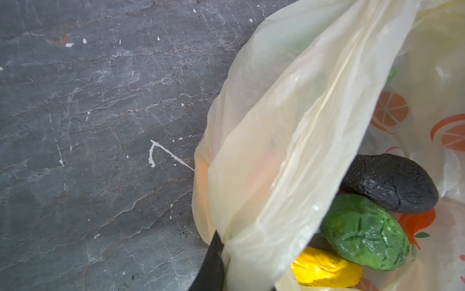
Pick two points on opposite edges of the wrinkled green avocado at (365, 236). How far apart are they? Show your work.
Physical span ≈ 5.2 cm
Opposite edges: (352, 261), (381, 208)
Span in the image = √((381 − 352)² + (261 − 208)²) = 60 px
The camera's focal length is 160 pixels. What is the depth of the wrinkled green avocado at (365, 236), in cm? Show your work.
Depth = focal length × physical span / span in the image = 160 × 5.2 / 60 = 13.9 cm
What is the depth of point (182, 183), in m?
0.163
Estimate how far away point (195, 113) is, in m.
0.181
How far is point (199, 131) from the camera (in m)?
0.178
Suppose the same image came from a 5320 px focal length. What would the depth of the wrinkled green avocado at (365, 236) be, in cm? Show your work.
Depth = focal length × physical span / span in the image = 5320 × 5.2 / 60 = 461.1 cm
